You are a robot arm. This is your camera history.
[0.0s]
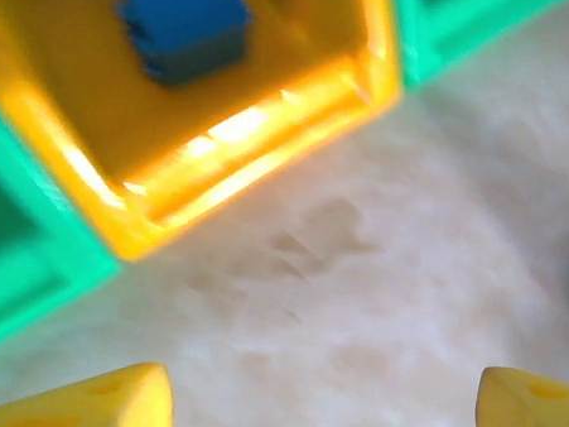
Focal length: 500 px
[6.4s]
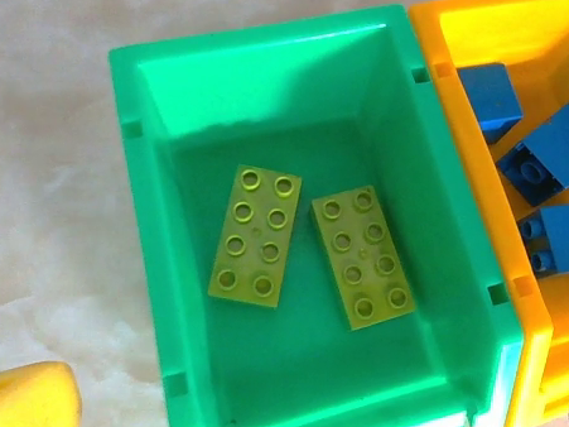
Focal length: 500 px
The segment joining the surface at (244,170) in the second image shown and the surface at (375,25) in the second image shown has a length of 8.8cm.
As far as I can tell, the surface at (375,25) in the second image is 19.8cm from the camera.
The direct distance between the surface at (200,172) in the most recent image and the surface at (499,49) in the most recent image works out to 16.1cm.
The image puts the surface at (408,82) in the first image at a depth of 18.9cm.
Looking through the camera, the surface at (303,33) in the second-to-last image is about 21.4cm away.
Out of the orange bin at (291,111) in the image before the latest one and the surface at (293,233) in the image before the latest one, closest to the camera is the orange bin at (291,111) in the image before the latest one.
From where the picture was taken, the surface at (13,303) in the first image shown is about 15.6cm away.
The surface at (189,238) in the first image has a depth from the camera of 20.2cm.
